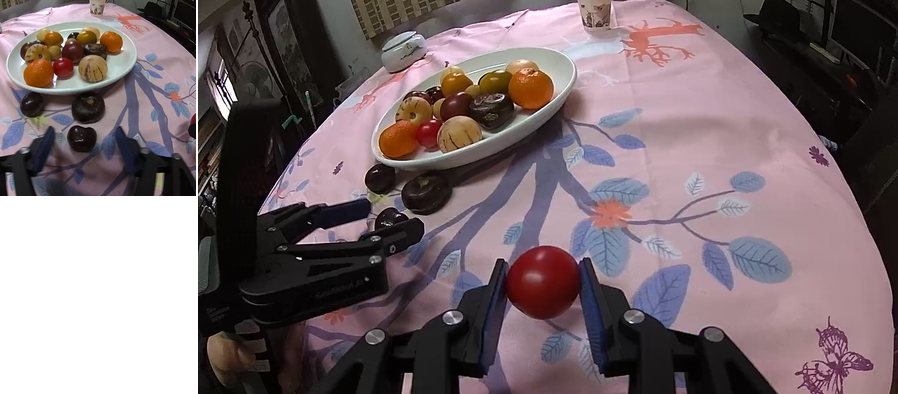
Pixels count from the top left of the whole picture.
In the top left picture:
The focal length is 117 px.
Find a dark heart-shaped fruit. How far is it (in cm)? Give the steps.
Pixel: (81, 138)
Opposite edges: (67, 137), (96, 141)
Apparent size = √((96 - 67)² + (141 - 137)²) = 29 px
Actual size ≈ 3.1 cm
Distance from the camera = focal length · actual size / apparent size = 117 · 3.1 / 29 = 12.5 cm
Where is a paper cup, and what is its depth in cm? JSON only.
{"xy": [97, 6], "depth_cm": 36.1}
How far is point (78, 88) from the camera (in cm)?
13.2
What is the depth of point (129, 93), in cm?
17.3
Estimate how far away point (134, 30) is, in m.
0.306
